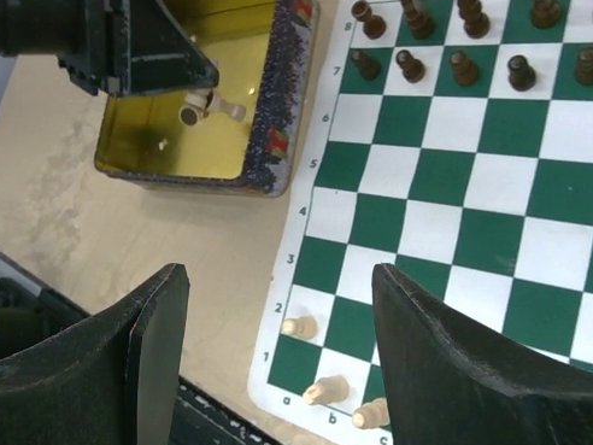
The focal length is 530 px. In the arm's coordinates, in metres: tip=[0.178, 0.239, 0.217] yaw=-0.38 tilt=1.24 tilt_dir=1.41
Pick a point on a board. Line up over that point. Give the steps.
Board: at (570, 203)
Spot straight below the gripper: (468, 323)
Error right in the picture ≈ 0.065 m
Error up in the picture ≈ 0.065 m
Picture right, in the arm's axes = (cos(yaw), sin(yaw)) = (cos(-0.38), sin(-0.38)) = (0.929, -0.371)
Picture up, in the arm's axes = (-sin(yaw), cos(yaw)) = (0.371, 0.929)
Move = error right × picture right + error up × picture up = 0.065 × (0.929, -0.371) + 0.065 × (0.371, 0.929) = (0.085, 0.036) m
Target = tip + move = (0.178, 0.239) + (0.085, 0.036) = (0.263, 0.275) m
Distance to move = √(0.085² + 0.036²) = 0.092 m
Lined up to begin with (within 0.02 m)? 0.092 ≥ 0.02, so no
